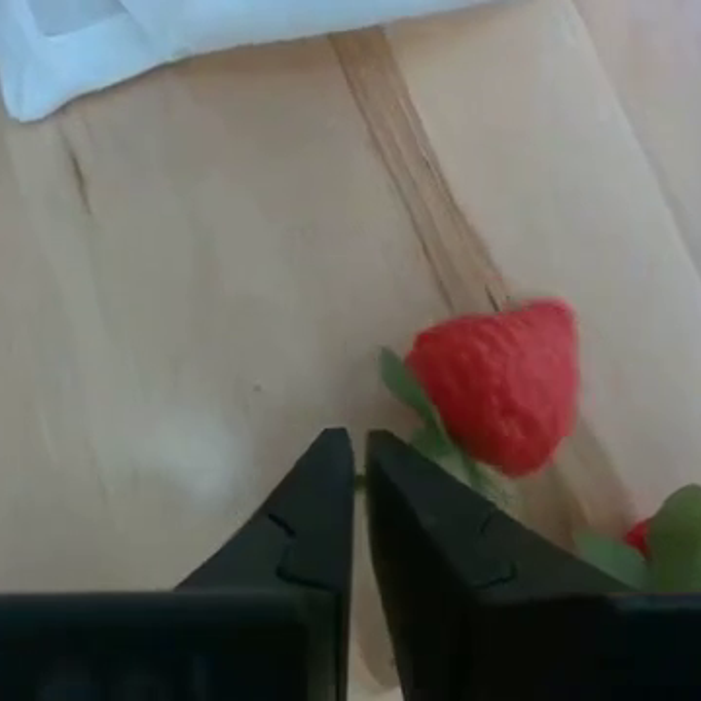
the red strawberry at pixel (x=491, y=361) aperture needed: 27 millimetres.
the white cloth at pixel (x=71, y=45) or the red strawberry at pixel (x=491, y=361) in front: The red strawberry.
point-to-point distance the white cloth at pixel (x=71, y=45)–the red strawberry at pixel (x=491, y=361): 109 millimetres.
